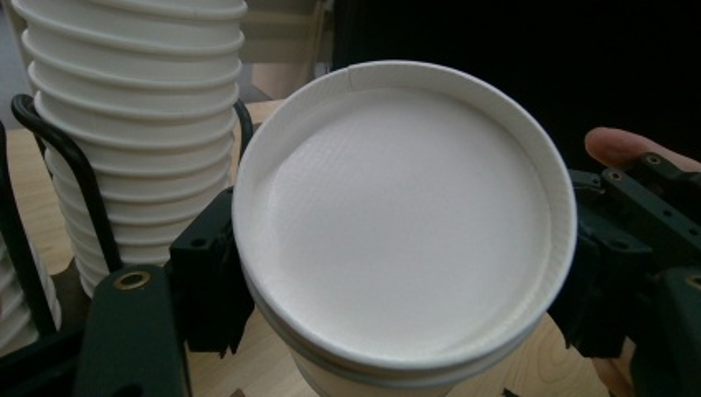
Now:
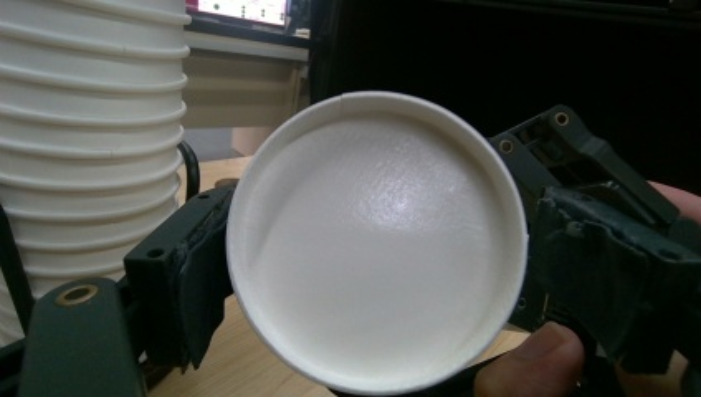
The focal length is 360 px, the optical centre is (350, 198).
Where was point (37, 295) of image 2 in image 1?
[118, 240]
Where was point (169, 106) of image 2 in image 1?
[229, 66]
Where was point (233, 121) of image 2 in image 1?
[255, 57]
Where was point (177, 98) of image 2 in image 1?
[235, 57]
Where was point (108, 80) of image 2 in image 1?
[180, 44]
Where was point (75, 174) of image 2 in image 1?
[150, 134]
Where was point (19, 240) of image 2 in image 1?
[103, 192]
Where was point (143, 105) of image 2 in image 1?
[209, 67]
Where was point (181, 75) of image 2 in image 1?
[239, 33]
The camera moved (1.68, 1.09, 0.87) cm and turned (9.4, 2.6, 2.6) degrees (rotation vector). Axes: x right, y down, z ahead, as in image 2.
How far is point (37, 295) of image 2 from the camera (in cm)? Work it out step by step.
Same point in image 1: (118, 240)
Lens distortion: small
Without the rotation = (118, 240) rotated by (-9.4, -2.6, -2.6) degrees = (89, 316)
Parallax in x = 89 - 37 = 52 px
Pixels from centre = 89 - 350 = -261 px
Depth = (focal length * move right - pixels from centre * move ahead) / parallax = (360 * 1.68 - (-261) * 0.87) / 52 = (604.8 - (-227.07)) / 52 = 831.87 / 52 = 16.0 cm
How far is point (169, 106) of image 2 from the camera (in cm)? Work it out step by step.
Same point in image 1: (229, 66)
Lens distortion: small
Without the rotation = (229, 66) rotated by (-9.4, -2.6, -2.6) degrees = (212, 134)
Parallax in x = 212 - 169 = 43 px
Pixels from centre = 212 - 350 = -138 px
Depth = (focal length * move right - pixels from centre * move ahead) / parallax = (360 * 1.68 - (-138) * 0.87) / 43 = (604.8 - (-120.06)) / 43 = 724.86 / 43 = 16.9 cm
